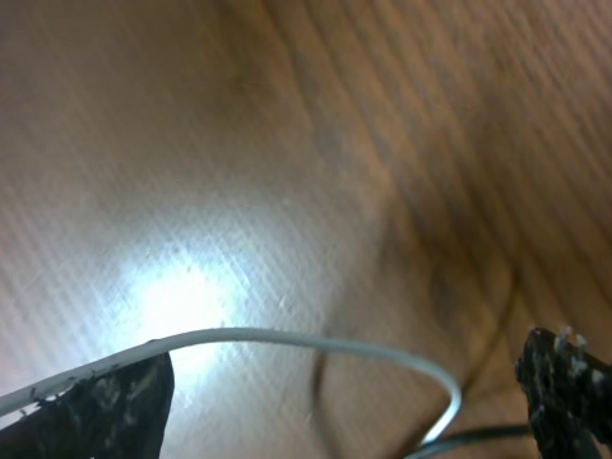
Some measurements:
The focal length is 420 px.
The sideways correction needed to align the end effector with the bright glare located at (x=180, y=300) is 2.9 in left.
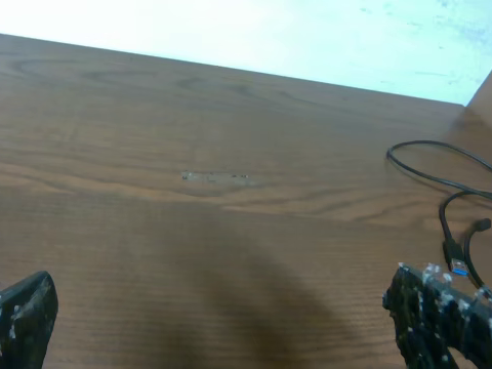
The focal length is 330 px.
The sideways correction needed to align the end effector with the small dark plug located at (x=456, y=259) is 9.5 in right.
